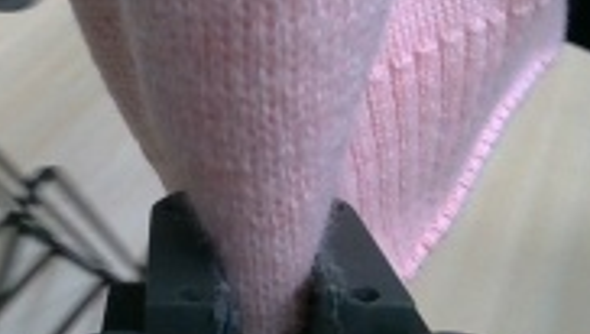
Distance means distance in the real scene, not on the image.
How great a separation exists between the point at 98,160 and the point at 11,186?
5.4cm

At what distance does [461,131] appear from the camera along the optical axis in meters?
0.151

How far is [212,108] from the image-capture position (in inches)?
3.03

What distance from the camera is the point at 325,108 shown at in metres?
0.079

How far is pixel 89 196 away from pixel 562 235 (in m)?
0.289

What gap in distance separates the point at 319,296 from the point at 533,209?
1.342 ft

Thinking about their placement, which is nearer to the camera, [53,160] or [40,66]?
[53,160]

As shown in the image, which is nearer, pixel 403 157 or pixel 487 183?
pixel 403 157

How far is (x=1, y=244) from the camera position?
0.341 metres

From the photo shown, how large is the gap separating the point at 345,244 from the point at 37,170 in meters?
0.325

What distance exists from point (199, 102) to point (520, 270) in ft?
1.261

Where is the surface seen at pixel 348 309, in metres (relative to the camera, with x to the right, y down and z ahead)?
(0.006, 0.016, 0.080)

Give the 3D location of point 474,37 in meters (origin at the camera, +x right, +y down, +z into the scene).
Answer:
(0.031, -0.023, 0.131)

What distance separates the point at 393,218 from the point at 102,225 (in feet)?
0.791

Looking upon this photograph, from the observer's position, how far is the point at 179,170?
86 millimetres

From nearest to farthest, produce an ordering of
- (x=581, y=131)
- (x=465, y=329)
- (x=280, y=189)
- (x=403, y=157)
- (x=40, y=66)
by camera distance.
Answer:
(x=280, y=189) → (x=403, y=157) → (x=465, y=329) → (x=40, y=66) → (x=581, y=131)

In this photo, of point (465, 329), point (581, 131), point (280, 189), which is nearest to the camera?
point (280, 189)

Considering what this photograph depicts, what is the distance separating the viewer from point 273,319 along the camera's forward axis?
0.091m

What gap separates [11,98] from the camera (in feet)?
1.369

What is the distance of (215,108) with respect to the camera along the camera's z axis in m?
0.077

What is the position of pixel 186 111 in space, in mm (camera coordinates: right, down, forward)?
(-12, -6, 79)

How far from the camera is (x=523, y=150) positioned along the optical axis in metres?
0.508

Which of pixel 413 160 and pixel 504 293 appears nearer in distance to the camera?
pixel 413 160
